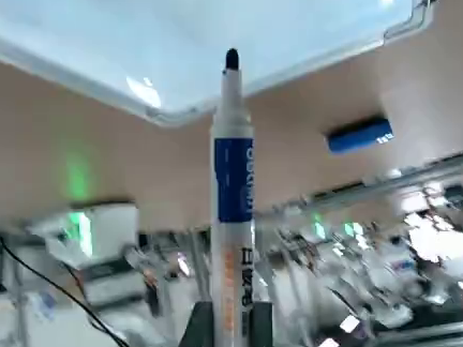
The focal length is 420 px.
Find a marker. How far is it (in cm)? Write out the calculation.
Position in the image: (232, 130)
Opposite edges: (211, 243), (252, 243)
Size in the image = 252 - 211 = 41 px
Real size ≈ 1.3 cm
Depth = focal length × real size / size in the image = 420 × 1.3 / 41 = 13.3 cm
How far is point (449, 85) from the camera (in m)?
0.617
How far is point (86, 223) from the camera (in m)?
0.800
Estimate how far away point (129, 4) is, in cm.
27.5
